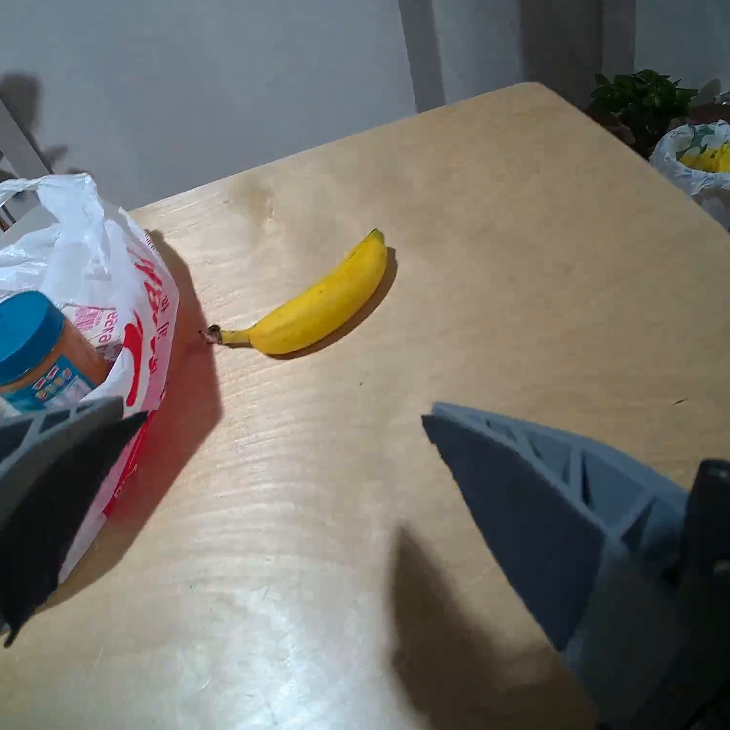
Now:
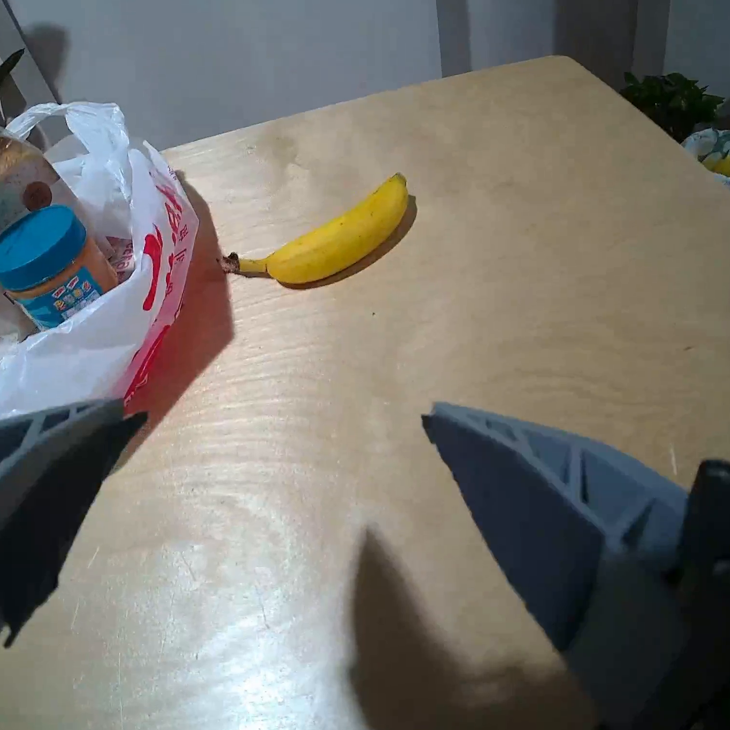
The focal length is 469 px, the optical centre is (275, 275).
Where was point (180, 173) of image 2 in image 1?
[158, 234]
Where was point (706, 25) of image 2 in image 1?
[673, 19]
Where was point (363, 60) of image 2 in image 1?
[334, 87]
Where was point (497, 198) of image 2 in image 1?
[476, 247]
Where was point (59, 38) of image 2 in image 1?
[31, 86]
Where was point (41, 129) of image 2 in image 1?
[11, 205]
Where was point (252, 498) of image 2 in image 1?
[250, 594]
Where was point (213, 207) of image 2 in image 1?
[193, 269]
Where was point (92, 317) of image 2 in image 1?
hidden
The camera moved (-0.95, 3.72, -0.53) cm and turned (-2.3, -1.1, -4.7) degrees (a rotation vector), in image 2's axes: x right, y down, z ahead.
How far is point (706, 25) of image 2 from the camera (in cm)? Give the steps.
Same point in image 1: (673, 19)
Lens distortion: too large to triangulate
Depth ≈ 125.7 cm
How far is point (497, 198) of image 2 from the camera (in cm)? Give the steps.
Same point in image 1: (476, 247)
Lens distortion: small
Corrected for the turn = (476, 247) rotated by (2.3, 1.1, 4.7) degrees = (490, 245)
Parallax in y = 245 − 198 = 47 px
Pixels from centre = 245 − 275 = -30 px
Depth = (focal length × move down − pixels from centre × move ahead) ÷ parallax = (469 × 3.72 − (-30) × (-0.53)) ÷ 47 = (1744.68 − 15.9) ÷ 47 = 1728.78 ÷ 47 = 36.8 cm
